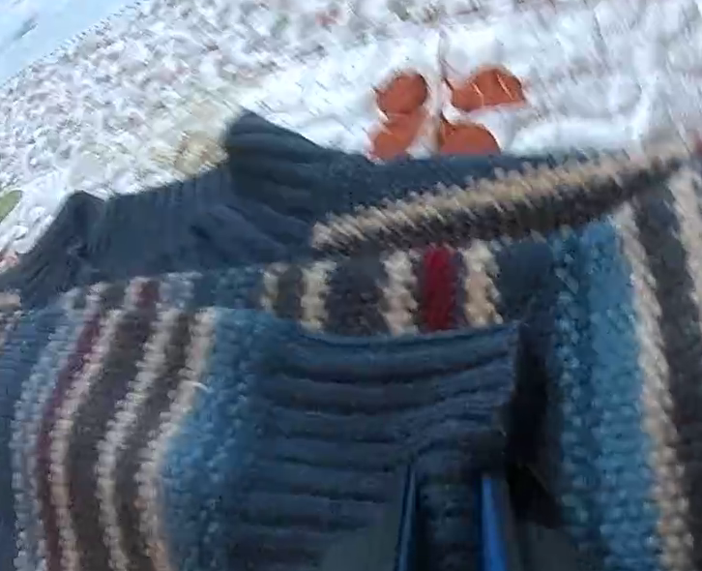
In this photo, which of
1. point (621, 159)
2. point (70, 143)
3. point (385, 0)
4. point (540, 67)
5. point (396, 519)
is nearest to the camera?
point (396, 519)

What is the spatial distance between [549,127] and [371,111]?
7.0 cm

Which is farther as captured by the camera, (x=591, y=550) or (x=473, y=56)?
(x=473, y=56)

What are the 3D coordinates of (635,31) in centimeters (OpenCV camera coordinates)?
(9.1, -8.7, 16.8)

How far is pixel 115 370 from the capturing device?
167 mm

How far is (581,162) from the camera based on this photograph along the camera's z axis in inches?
5.60

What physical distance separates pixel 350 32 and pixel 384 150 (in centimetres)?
7.8

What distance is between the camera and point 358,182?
17.9 centimetres

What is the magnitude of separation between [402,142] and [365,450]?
4.52 inches

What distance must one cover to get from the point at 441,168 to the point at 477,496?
97 mm

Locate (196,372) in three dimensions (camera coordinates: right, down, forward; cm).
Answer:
(-4.1, 2.2, 15.2)

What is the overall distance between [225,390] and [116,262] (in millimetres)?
122

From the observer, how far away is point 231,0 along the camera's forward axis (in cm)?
32.6

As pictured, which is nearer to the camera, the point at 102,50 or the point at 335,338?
the point at 335,338

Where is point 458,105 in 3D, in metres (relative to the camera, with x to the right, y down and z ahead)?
(0.035, -0.062, 0.194)

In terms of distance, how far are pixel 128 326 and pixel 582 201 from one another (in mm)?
137

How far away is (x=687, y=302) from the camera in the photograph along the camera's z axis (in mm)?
101

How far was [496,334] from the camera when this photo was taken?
12.3cm

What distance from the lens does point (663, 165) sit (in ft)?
0.410

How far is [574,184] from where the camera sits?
140 mm

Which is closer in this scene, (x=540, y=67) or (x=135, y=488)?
(x=135, y=488)

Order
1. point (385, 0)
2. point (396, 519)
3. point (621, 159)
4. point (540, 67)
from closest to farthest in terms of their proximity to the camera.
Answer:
point (396, 519), point (621, 159), point (540, 67), point (385, 0)

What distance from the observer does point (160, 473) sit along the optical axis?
0.445 ft
